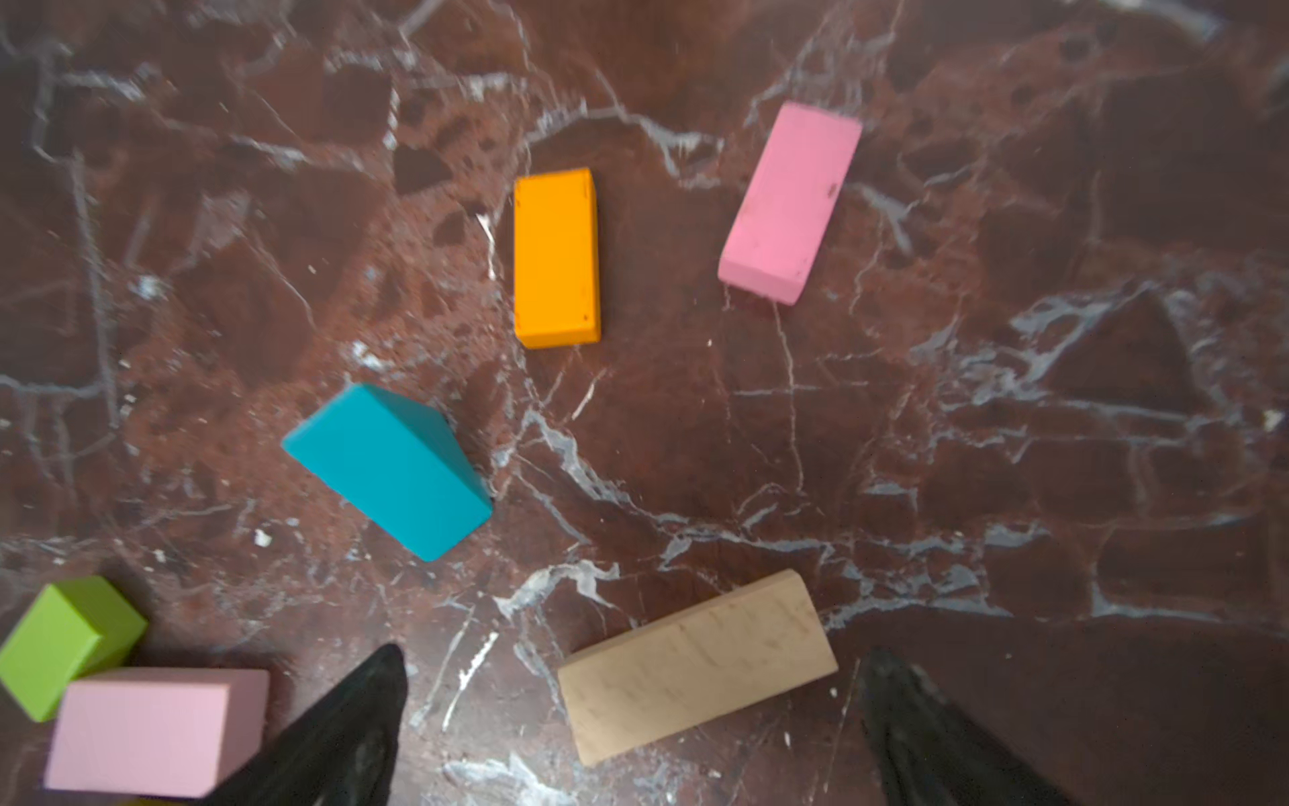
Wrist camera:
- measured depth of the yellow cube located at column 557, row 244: 6.3 in
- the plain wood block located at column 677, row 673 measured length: 3.0 in
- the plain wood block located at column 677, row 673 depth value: 5.1 in
